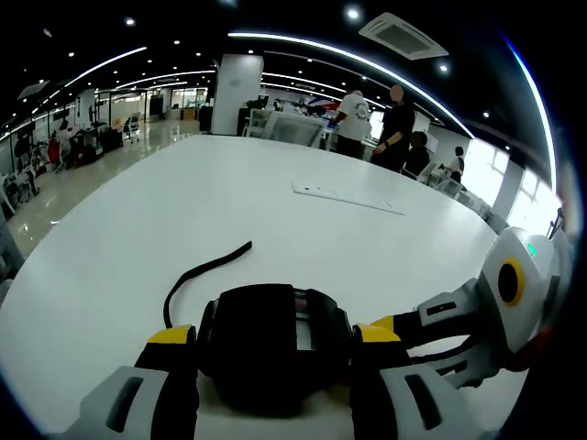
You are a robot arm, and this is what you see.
How far does the camera sit from the point at (147, 137)?
=> About 3.52 m.
Which one is closer to the lens, the point at (266, 94) or the point at (241, 93), in this image?
=> The point at (241, 93).
What is the true 3D distance from the point at (266, 94) to the point at (255, 115)?
=> About 3.73 m.
camera to the point at (435, 306) distance pls
=> About 0.11 m.
Which is the far one, the point at (348, 85) or the point at (255, 115)?
=> The point at (348, 85).
Looking at this photo, what's the depth of the point at (175, 182)?
=> About 0.34 m.
